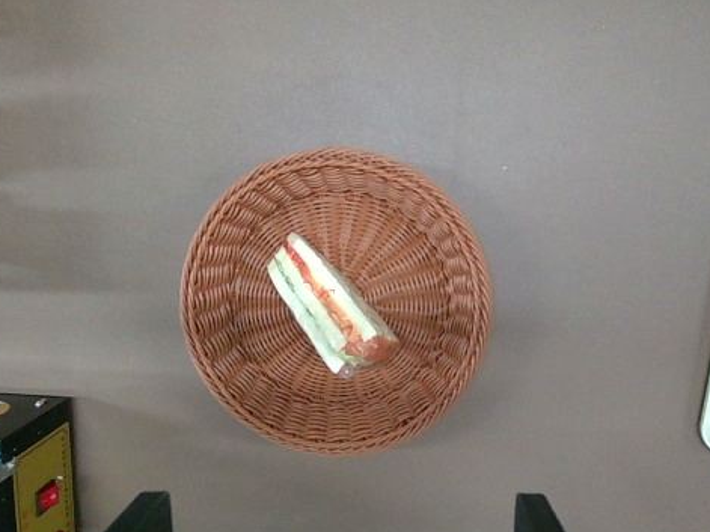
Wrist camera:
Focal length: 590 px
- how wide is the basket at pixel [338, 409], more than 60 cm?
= no
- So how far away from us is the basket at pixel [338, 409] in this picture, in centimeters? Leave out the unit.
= 60.3
